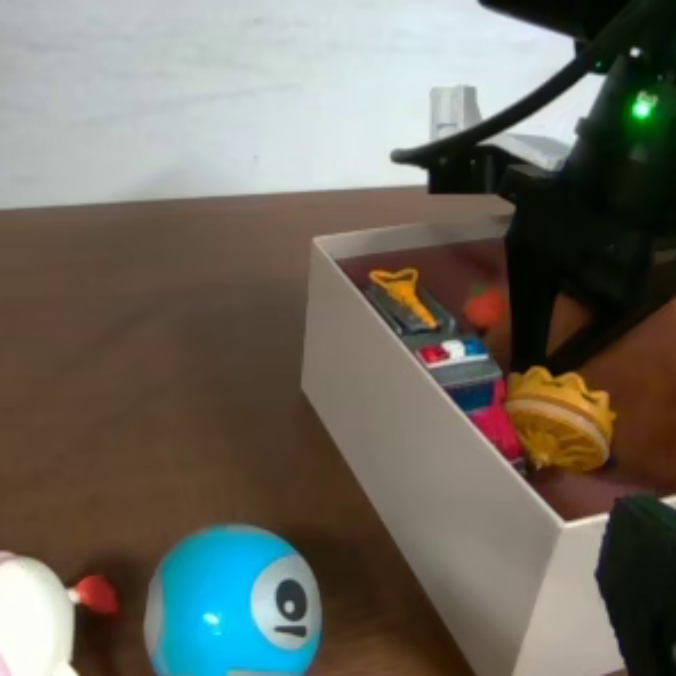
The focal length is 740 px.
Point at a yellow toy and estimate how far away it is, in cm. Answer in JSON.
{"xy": [560, 412], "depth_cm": 31.6}
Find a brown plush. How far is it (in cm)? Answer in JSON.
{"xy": [661, 373], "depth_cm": 32.8}
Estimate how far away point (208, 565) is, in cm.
23.6
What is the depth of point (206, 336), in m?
0.453
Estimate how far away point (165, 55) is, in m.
0.576
